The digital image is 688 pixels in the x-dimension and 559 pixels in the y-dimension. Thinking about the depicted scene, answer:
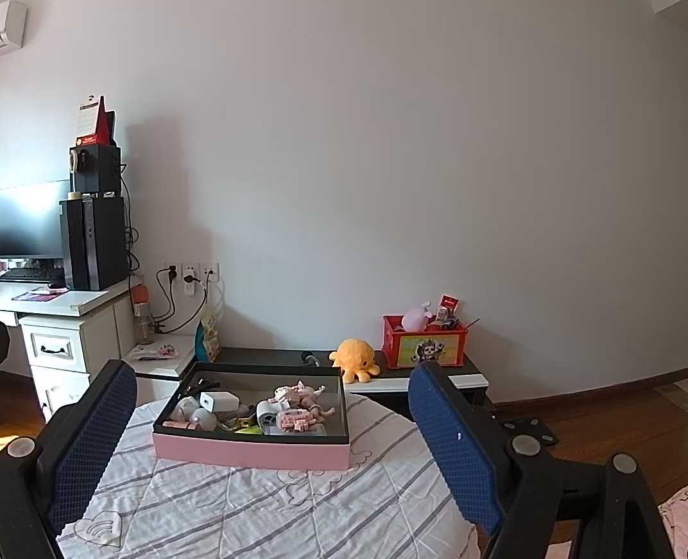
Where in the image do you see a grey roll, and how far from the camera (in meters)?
(268, 414), 0.570 meters

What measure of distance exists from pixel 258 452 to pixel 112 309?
1.170m

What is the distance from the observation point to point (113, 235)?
1408 millimetres

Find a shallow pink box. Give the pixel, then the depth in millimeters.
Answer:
(251,449), 498 millimeters

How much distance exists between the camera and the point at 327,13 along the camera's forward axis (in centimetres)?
149.8

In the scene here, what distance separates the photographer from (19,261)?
1542mm

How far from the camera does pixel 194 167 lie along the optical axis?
1.575 m

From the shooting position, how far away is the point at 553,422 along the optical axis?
5.818 feet

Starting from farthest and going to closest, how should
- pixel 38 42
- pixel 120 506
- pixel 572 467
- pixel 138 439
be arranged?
pixel 38 42, pixel 138 439, pixel 120 506, pixel 572 467

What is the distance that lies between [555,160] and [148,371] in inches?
80.63

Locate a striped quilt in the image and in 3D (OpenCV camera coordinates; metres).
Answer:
[251, 535], at (-0.091, 0.295, 0.377)

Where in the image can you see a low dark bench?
(405, 374)

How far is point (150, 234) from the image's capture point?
160.6cm

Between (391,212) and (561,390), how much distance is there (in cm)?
139.4

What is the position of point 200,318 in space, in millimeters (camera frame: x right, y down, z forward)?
(-572, 159, 1515)

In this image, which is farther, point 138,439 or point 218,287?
point 218,287

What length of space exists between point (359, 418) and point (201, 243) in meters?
1.237

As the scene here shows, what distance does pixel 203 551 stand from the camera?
13.29 inches

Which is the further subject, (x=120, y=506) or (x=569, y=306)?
(x=569, y=306)

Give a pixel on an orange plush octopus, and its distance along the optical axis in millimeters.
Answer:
(358,359), 1469 millimeters

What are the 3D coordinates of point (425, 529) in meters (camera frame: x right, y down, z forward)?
(0.110, 0.292, 0.396)

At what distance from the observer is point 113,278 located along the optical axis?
1.430 meters

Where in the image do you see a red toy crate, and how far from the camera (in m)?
[425, 339], 1.563 m
